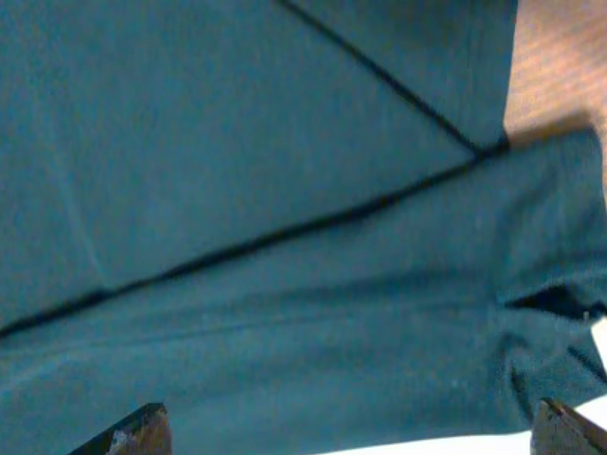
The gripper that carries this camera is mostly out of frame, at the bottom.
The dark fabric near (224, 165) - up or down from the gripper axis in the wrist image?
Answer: Head up to aim at the dark fabric near (224, 165).
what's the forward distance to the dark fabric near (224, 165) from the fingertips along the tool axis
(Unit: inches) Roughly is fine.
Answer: 7 inches along the approach axis.
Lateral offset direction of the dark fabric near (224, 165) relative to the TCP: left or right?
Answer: Confirmed: left.
